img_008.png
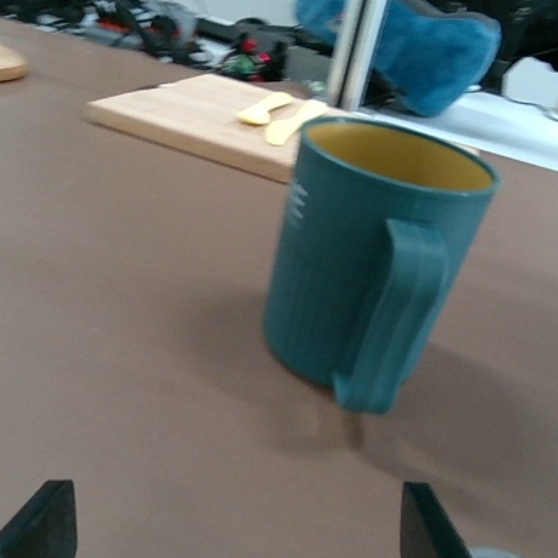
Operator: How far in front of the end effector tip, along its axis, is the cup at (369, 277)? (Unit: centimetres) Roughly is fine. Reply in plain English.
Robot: About 4 cm, forward only.
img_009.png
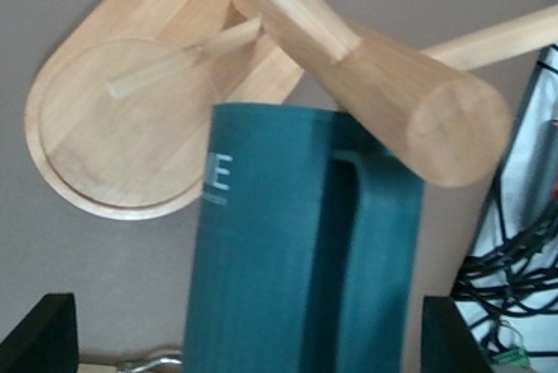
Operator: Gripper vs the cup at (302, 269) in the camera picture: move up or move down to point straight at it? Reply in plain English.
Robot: Up, in the camera frame.
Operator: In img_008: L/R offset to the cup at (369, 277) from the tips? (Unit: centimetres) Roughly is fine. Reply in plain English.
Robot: 5 cm to the right to line up with the cup at (369, 277).
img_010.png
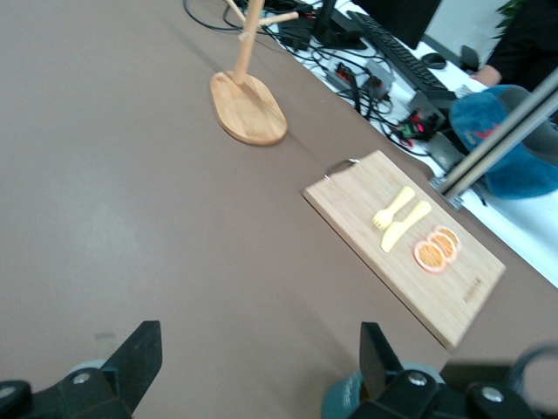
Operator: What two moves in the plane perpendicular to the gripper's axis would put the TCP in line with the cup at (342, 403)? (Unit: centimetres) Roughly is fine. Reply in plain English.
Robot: About 7 cm to the right and 15 cm down.
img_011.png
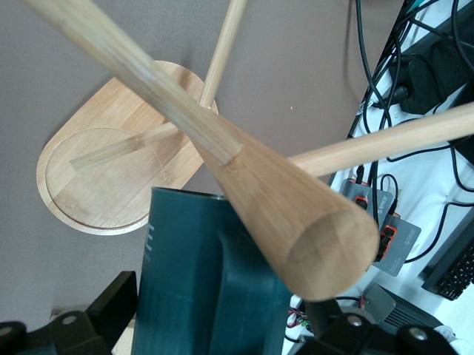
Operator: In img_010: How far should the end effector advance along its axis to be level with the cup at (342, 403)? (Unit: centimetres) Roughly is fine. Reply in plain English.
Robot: The cup at (342, 403) is 17 cm ahead.
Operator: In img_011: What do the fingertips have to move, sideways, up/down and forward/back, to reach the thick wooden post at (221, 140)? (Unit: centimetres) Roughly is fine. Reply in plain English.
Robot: Move the gripper 0 cm to the right, 8 cm up and 6 cm back.
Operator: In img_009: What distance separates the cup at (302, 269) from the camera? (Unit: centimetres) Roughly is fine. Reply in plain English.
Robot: Roughly 17 cm.
